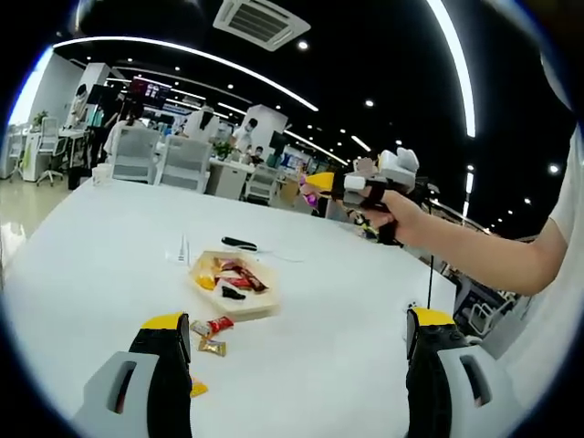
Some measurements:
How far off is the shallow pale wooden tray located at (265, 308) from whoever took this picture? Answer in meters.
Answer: I'd say 0.367 meters.
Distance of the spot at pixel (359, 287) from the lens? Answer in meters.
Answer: Approximately 0.641 meters.
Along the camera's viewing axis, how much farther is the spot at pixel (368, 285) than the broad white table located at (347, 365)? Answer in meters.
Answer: The gap is 0.390 meters.
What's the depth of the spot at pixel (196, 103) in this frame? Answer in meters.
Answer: 4.985 meters from the camera.
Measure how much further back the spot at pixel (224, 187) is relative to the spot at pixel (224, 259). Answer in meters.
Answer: 2.227 meters, approximately.
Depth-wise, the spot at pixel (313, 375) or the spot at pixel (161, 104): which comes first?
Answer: The spot at pixel (313, 375) is closest.
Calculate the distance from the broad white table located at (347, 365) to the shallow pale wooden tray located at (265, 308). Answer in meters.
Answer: 0.206 meters
